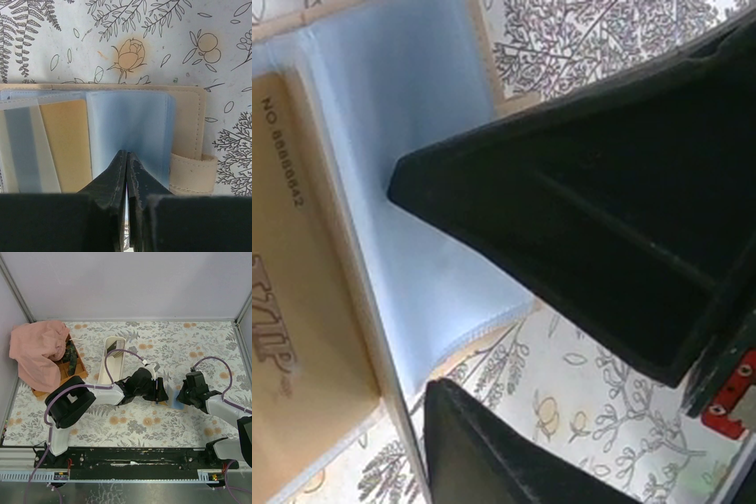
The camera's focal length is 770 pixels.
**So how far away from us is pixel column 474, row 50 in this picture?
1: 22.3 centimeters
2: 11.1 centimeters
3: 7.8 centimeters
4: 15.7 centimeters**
1

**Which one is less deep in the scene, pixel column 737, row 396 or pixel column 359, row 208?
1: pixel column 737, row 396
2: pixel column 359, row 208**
1

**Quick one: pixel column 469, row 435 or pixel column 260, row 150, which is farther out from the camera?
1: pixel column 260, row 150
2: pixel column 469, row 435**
1

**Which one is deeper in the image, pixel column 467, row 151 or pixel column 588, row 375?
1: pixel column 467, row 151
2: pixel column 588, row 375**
2

